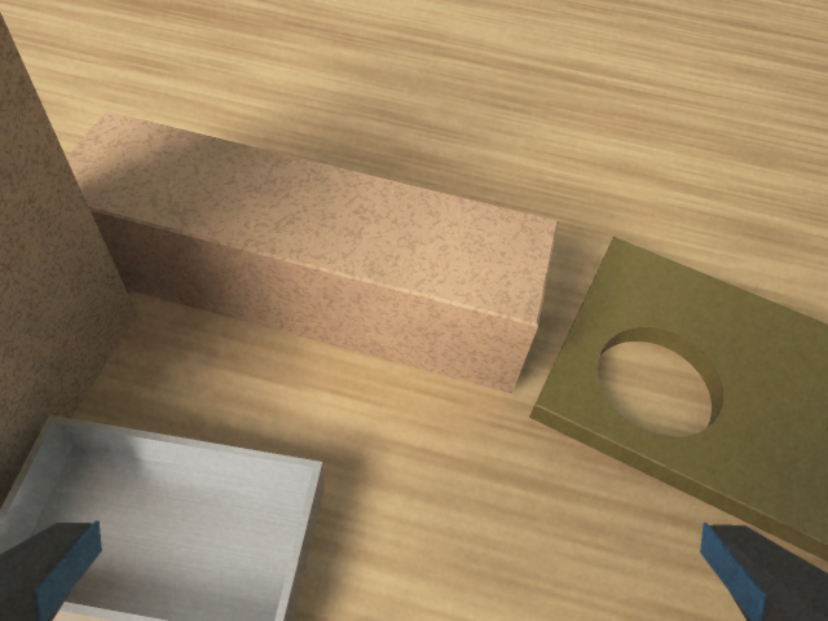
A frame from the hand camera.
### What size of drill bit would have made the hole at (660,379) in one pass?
around 0.044 meters

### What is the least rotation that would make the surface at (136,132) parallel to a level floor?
around 0°

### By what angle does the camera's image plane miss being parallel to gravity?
around 54°

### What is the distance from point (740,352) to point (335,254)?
around 0.151 meters

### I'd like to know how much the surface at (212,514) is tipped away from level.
around 0°

